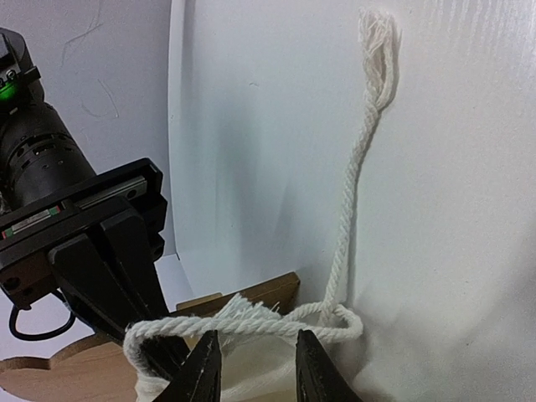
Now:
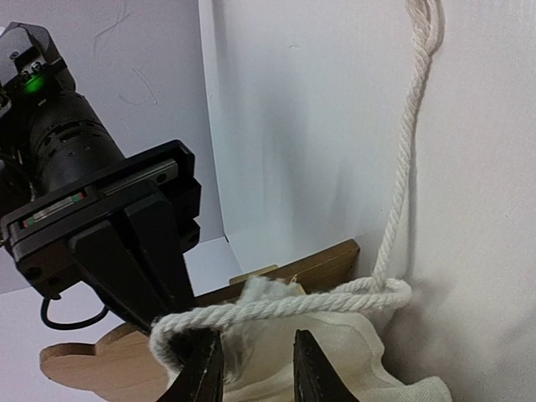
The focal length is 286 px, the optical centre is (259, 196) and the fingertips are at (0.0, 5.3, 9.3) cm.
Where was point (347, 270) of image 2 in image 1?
[288, 300]
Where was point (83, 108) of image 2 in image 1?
[54, 120]
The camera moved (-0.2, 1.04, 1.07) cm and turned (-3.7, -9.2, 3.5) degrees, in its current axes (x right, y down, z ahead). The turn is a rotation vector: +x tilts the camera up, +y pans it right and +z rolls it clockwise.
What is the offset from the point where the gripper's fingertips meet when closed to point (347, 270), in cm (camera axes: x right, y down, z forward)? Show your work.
Match in image 1: (288, 300)
Lens distortion: small
With the camera's turn undone = (288, 300) rotated by (3.7, 9.2, -3.5) degrees = (340, 279)
Disparity in y = 279 - 270 = 9 px, too small to triangulate
Depth: about 20.0 cm
Right of the camera: about 6.5 cm
Down from the camera: about 5.5 cm
Offset = (right, down, depth) - fingertips = (6.5, 5.5, 20.0) - (0.0, 5.3, 9.3) = (6.5, 0.2, 10.7) cm
Between the fingers? no
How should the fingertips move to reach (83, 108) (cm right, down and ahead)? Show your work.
Match in image 1: (54, 120)
Lens distortion: too large to triangulate
Depth: about 16.0 cm
Right of the camera: about -11.8 cm
Down from the camera: about -5.9 cm
Offset = (right, down, depth) - fingertips = (-11.8, -5.9, 16.0) - (0.0, 5.3, 9.3) = (-11.8, -11.2, 6.7) cm
Between the fingers? no
